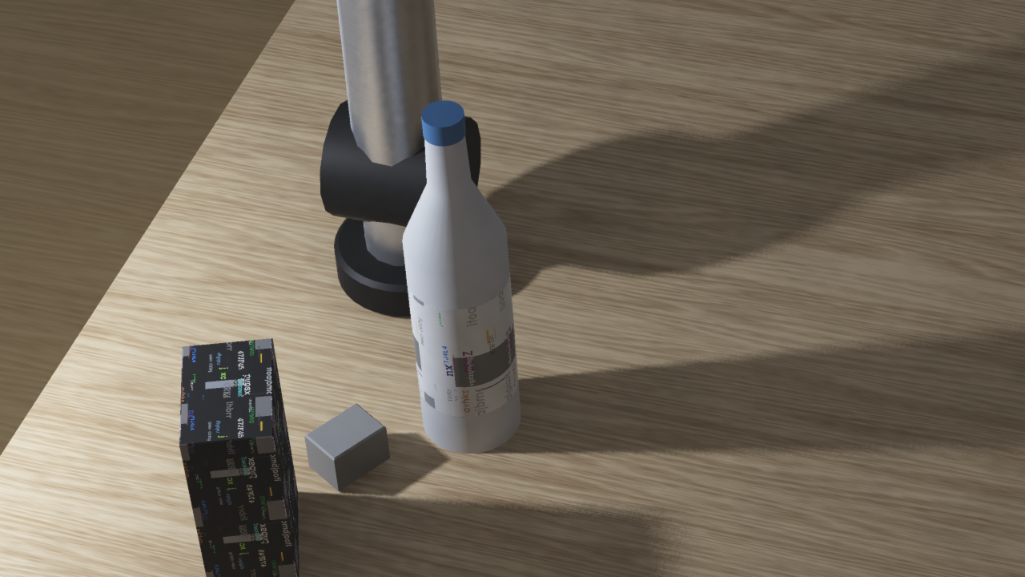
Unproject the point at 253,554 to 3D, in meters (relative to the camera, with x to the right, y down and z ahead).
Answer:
(-0.185, 0.190, 1.872)

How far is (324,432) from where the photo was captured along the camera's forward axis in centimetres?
196.9

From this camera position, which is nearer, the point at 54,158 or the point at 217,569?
the point at 217,569

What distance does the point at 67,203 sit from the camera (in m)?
3.27

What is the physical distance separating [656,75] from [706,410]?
0.42 m

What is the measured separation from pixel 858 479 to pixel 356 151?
463mm

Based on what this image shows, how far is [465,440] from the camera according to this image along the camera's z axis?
198.5cm

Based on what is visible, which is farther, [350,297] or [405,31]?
[350,297]

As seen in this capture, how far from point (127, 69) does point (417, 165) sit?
1516 mm

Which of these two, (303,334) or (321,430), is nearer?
(321,430)

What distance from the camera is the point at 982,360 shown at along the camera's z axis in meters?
2.04

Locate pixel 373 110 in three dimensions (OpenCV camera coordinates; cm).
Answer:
(-10.6, -13.6, 200.2)

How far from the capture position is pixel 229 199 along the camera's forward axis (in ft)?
7.33

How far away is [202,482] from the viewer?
181.9cm

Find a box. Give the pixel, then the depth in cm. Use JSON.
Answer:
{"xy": [239, 460], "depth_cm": 180.7}

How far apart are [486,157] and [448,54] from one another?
0.15m

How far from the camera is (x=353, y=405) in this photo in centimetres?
198.9

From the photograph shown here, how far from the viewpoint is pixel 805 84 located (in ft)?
7.56
